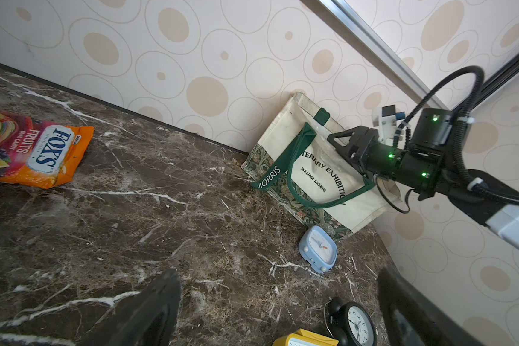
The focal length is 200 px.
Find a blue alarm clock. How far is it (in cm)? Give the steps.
Pixel: (318, 248)
Edges: (304, 234), (333, 265)
Span in pixels = √((333 − 304)² + (265 − 234)²) = 42 px
True span ≈ 9.7 cm
Distance = focal length × true span / span in pixels = 200 × 9.7 / 42 = 46.2 cm
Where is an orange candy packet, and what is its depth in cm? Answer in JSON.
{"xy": [44, 148], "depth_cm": 30.2}
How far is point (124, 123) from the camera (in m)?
0.449
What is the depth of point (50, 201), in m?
0.291
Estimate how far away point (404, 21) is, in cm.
49.7
